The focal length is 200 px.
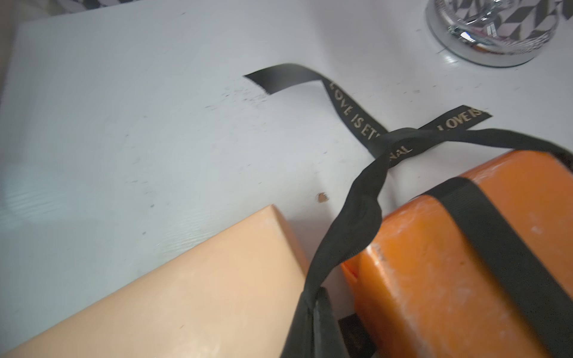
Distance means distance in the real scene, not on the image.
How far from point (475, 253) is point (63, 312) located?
29.6cm

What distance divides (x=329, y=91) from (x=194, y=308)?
0.225 meters

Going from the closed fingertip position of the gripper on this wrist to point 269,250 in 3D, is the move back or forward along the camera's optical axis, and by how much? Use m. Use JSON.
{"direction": "forward", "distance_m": 0.022}

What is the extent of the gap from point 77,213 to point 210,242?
17.3 centimetres

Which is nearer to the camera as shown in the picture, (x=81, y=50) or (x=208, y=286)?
(x=208, y=286)

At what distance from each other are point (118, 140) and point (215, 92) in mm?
114

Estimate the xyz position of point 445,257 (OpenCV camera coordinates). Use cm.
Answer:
(7.3, 3.3, 9.8)

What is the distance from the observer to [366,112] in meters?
0.223

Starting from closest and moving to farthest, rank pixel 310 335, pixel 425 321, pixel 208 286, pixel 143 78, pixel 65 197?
pixel 310 335 < pixel 425 321 < pixel 208 286 < pixel 65 197 < pixel 143 78

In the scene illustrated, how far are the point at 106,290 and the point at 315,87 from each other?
27.4 centimetres

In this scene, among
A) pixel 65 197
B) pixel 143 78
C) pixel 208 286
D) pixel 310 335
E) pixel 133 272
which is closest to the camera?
pixel 310 335

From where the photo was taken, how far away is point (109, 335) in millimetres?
105

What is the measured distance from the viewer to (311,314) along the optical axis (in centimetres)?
7.5

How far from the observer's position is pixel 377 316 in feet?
0.374

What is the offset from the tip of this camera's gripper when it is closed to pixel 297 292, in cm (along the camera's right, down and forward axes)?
(0.1, 0.5, 1.4)

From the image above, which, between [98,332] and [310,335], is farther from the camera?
[98,332]

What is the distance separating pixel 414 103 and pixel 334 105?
0.092 meters

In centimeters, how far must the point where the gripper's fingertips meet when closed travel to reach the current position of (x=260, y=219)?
4.7

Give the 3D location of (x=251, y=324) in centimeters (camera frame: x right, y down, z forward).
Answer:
(-2.3, 6.9, 10.6)

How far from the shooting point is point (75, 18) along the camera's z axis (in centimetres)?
27.8

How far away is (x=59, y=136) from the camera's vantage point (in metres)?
0.218

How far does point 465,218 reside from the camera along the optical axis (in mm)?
102

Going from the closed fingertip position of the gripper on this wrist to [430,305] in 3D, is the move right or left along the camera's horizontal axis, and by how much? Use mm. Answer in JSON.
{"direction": "right", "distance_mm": 61}

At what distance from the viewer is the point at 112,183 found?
0.200 m

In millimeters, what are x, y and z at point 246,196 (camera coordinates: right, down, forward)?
(-46, 12, 194)

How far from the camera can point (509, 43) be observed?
0.781 feet

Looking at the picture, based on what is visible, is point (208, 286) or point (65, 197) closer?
point (208, 286)
